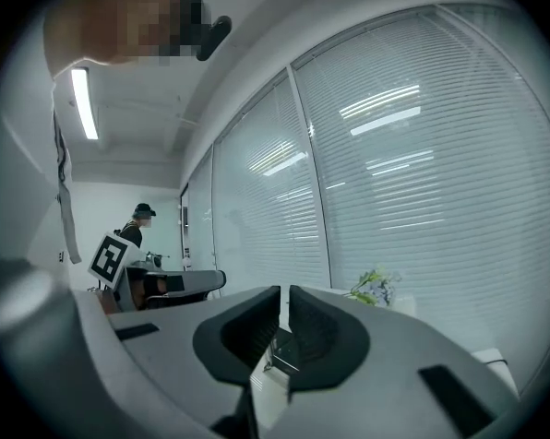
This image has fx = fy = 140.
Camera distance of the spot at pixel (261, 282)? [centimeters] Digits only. 81.2
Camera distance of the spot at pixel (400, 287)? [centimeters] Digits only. 33.5
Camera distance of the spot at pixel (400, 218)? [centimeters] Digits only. 35.3
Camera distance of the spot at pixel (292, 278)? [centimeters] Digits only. 65.4
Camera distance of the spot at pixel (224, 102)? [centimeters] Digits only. 137.8
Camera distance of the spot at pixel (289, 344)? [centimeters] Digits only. 41.5
